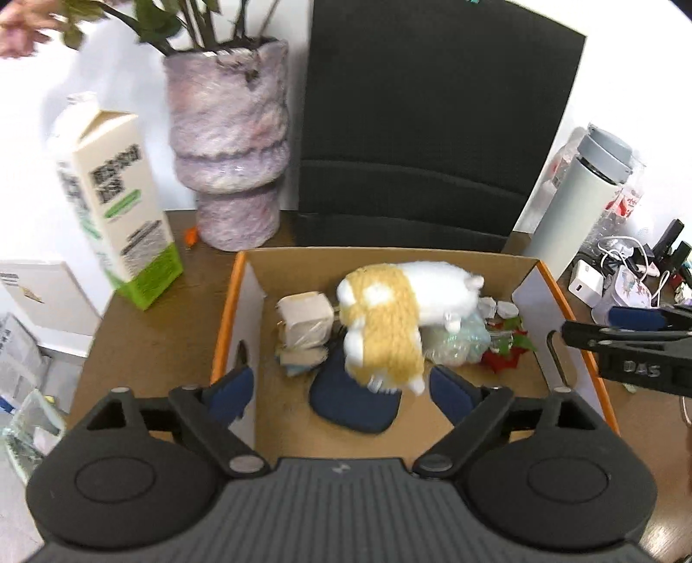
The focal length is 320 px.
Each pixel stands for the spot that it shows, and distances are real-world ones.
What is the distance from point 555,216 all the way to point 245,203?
35.6 cm

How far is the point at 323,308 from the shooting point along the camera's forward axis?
0.918 ft

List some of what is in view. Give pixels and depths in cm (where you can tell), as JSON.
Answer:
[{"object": "dark pouch", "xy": [346, 403], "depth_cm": 23.9}, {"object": "box", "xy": [389, 260]}]

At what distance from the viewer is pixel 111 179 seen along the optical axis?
20.7cm

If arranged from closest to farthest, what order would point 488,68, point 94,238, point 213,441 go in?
point 213,441, point 488,68, point 94,238

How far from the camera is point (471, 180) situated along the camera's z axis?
305mm

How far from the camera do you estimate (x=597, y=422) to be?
6.5cm

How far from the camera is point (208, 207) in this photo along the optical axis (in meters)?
0.334

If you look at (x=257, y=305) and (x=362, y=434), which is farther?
(x=257, y=305)

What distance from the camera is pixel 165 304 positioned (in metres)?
0.319

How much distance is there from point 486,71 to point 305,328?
0.285 meters

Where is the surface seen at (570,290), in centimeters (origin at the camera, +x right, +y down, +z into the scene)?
(34.0, 0.1, 39.6)

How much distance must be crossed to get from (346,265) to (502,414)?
0.242m

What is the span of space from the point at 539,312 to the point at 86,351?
1268mm

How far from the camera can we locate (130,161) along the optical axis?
219mm

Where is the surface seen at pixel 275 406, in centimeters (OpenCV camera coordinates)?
(-5.7, 10.0, 26.1)

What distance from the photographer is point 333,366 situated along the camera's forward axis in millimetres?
259

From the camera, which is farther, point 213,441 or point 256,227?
point 256,227
